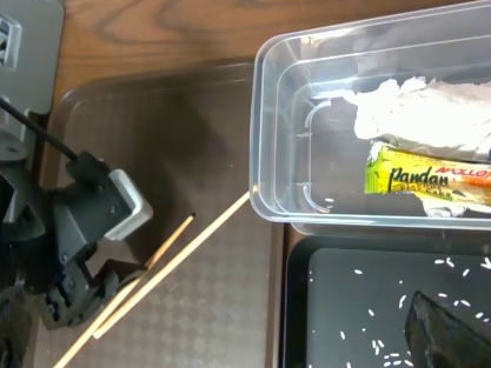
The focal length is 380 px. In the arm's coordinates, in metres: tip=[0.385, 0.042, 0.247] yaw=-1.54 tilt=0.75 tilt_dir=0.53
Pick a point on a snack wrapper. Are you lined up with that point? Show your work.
Snack wrapper: at (477, 179)
Spot straight below the gripper: (337, 281)
Gap right in the image ≈ 0.105 m
Gap up in the image ≈ 0.074 m
Image right, in the arm's axes = (cos(yaw), sin(yaw)) = (cos(-1.54), sin(-1.54)) = (0.031, -1.000)
Image up, in the arm's axes = (-sin(yaw), cos(yaw)) = (1.000, 0.031)
Move = gap right * image right + gap up * image up = 0.105 * (0.031, -1.000) + 0.074 * (1.000, 0.031) = (0.077, -0.103) m
Goal = tip + move = (0.385, 0.042) + (0.077, -0.103) = (0.462, -0.061) m
Length of the move = sqrt(0.077^2 + (-0.103)^2) = 0.129 m
Lined up (within 0.02 m)? 0.129 >= 0.02, so no
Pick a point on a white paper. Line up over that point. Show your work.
White paper: at (452, 102)
Spot straight below the gripper: (337, 281)
Gap right in the image ≈ 0.094 m
Gap up in the image ≈ 0.131 m
Image right, in the arm's axes = (cos(yaw), sin(yaw)) = (cos(-1.54), sin(-1.54)) = (0.031, -1.000)
Image up, in the arm's axes = (-sin(yaw), cos(yaw)) = (1.000, 0.031)
Move = gap right * image right + gap up * image up = 0.094 * (0.031, -1.000) + 0.131 * (1.000, 0.031) = (0.134, -0.090) m
Goal = tip + move = (0.385, 0.042) + (0.134, -0.090) = (0.519, -0.048) m
Length of the move = sqrt(0.134^2 + (-0.090)^2) = 0.161 m
Lined up before moving (within 0.02 m)? 0.161 >= 0.02, so no
